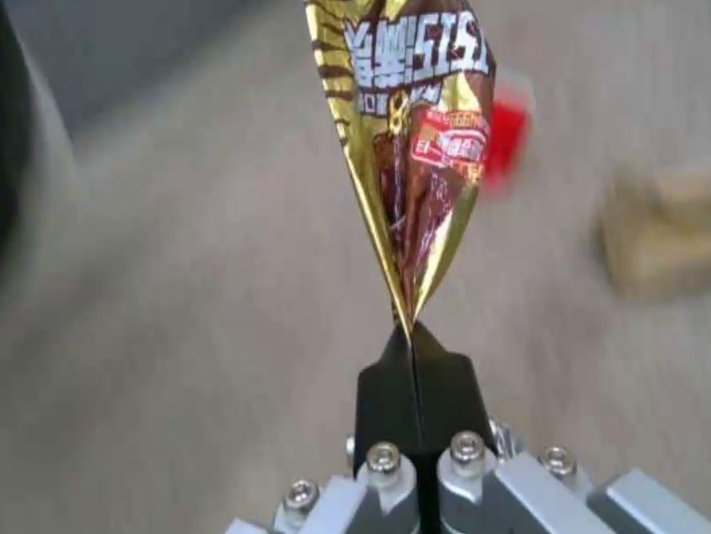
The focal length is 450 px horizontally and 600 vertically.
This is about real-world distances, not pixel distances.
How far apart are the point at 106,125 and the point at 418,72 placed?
757 millimetres

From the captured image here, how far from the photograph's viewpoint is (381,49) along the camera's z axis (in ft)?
0.410

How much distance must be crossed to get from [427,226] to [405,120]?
0.077 feet

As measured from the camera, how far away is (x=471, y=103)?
0.123 m

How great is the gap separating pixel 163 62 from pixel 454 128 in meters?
0.806

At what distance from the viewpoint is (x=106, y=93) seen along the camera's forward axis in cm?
72.7

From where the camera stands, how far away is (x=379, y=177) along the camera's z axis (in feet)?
0.411

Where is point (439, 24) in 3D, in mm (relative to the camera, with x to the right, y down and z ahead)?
(24, -52, 125)

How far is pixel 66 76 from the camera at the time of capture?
683 millimetres

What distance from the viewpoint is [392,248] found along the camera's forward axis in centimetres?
12.3

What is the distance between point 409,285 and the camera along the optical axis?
4.80 inches

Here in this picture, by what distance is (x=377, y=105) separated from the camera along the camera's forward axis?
125mm

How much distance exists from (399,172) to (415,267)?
0.068ft

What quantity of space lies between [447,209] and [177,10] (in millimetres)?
842

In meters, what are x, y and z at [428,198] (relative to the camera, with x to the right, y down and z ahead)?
(0.021, -0.014, 0.123)

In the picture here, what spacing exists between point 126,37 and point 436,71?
771 millimetres

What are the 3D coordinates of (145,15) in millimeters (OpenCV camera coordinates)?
(-353, -318, 769)

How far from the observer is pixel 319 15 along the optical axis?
123 mm
